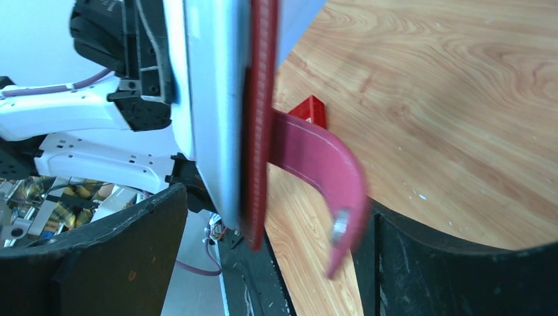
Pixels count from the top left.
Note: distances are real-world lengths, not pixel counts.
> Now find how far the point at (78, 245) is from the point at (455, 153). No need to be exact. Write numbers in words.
Thirty-two centimetres
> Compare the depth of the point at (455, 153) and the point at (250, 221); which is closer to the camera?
The point at (250, 221)
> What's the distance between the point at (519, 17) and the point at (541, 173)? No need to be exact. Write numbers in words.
Eighteen centimetres
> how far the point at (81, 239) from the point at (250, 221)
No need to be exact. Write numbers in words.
Six centimetres
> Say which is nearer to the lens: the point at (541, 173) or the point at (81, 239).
The point at (81, 239)
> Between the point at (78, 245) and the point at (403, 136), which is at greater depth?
The point at (403, 136)
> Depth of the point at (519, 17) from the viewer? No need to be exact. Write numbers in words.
Thirty centimetres
